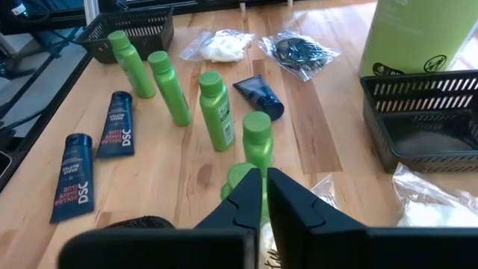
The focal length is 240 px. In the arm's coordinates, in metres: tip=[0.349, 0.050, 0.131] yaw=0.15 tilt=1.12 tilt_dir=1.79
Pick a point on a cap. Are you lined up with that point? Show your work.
Cap: pixel (256, 122)
Spot straight below the gripper: (277, 264)
Gap right in the picture ≈ -0.006 m
Gap up in the picture ≈ 0.074 m
Picture right, in the arm's axes = (cos(yaw), sin(yaw)) = (cos(0.15), sin(0.15)) = (0.989, 0.149)
Picture up, in the arm's axes = (-sin(yaw), cos(yaw)) = (-0.149, 0.989)
Move = gap right · picture right + gap up · picture up = -0.006 · (0.989, 0.149) + 0.074 · (-0.149, 0.989) = (-0.017, 0.072) m
Target = tip + move = (0.349, 0.050) + (-0.017, 0.072) = (0.332, 0.122) m
Distance to move = √((-0.017)² + 0.072²) = 0.074 m
Lined up (within 0.02 m)? 0.074 ≥ 0.02, so no
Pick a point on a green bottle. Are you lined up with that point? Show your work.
Green bottle: pixel (158, 59)
Spot straight below the gripper: (277, 264)
Gap right in the picture ≈ -0.110 m
Gap up in the picture ≈ 0.178 m
Picture right, in the arm's axes = (cos(yaw), sin(yaw)) = (cos(0.15), sin(0.15)) = (0.989, 0.149)
Picture up, in the arm's axes = (-sin(yaw), cos(yaw)) = (-0.149, 0.989)
Move = gap right · picture right + gap up · picture up = -0.110 · (0.989, 0.149) + 0.178 · (-0.149, 0.989) = (-0.135, 0.160) m
Target = tip + move = (0.349, 0.050) + (-0.135, 0.160) = (0.214, 0.210) m
Distance to move = √((-0.135)² + 0.160²) = 0.209 m
Lined up (within 0.02 m)? 0.209 ≥ 0.02, so no
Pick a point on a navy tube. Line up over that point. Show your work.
Navy tube: pixel (73, 204)
Spot straight below the gripper: (277, 264)
Gap right in the picture ≈ -0.213 m
Gap up in the picture ≈ 0.058 m
Picture right, in the arm's axes = (cos(yaw), sin(yaw)) = (cos(0.15), sin(0.15)) = (0.989, 0.149)
Picture up, in the arm's axes = (-sin(yaw), cos(yaw)) = (-0.149, 0.989)
Move = gap right · picture right + gap up · picture up = -0.213 · (0.989, 0.149) + 0.058 · (-0.149, 0.989) = (-0.219, 0.026) m
Target = tip + move = (0.349, 0.050) + (-0.219, 0.026) = (0.130, 0.076) m
Distance to move = √((-0.219)² + 0.026²) = 0.221 m
Lined up already (within 0.02 m)? 0.221 ≥ 0.02, so no
